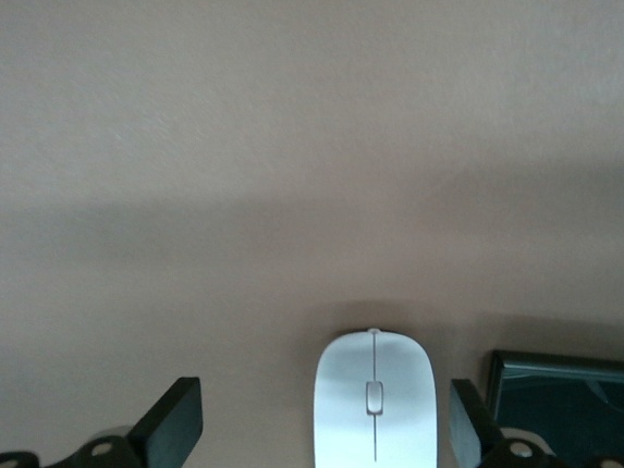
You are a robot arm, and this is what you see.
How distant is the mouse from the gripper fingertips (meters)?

0.036 meters

